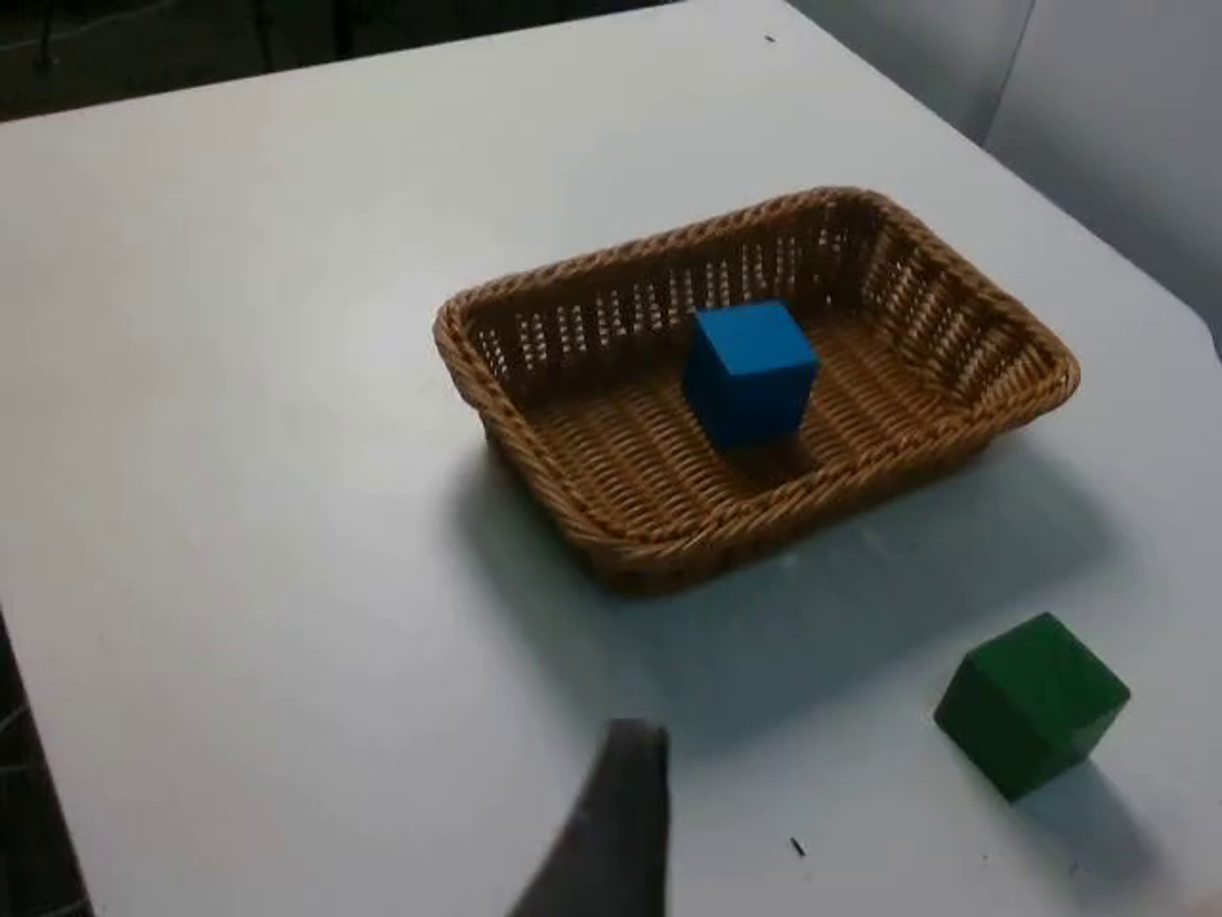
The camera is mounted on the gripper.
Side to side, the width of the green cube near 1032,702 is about 6.8 centimeters.
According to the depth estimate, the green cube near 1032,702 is 46.9 centimeters from the camera.
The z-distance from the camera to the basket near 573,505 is 49.4 centimeters.
